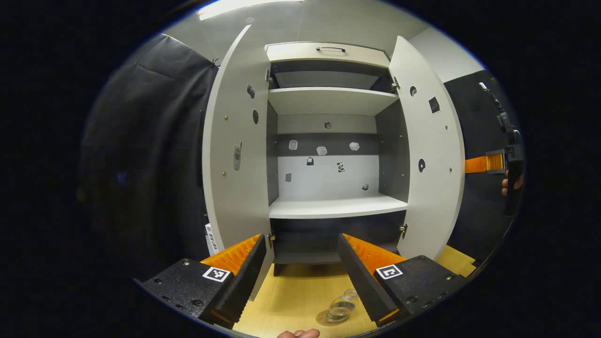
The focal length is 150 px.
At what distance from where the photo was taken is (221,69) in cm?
16.3

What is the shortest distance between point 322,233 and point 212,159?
603mm

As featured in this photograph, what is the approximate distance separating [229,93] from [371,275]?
0.980 feet

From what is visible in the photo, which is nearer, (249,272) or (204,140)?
(249,272)

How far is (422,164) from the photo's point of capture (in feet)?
1.067

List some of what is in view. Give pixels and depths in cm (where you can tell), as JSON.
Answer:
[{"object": "coaster", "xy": [328, 319]}, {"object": "cabinet", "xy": [328, 141], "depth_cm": 67.0}, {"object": "wooden tabletop", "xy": [296, 295]}]

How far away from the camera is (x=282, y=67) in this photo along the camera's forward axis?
45.3 centimetres

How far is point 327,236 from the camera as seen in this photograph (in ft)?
1.942

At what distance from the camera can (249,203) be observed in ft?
0.931

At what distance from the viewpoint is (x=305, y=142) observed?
0.673 m

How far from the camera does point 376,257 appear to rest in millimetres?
88

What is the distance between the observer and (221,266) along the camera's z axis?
0.075 m

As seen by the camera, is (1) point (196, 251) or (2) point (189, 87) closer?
(2) point (189, 87)

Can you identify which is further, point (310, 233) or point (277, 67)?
point (310, 233)

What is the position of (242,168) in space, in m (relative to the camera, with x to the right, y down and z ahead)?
(-0.106, -0.006, 0.261)

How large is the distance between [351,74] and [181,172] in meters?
0.950

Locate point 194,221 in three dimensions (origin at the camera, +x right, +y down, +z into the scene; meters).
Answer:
(-0.565, 0.303, 0.618)

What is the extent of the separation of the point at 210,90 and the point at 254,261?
3.366 ft
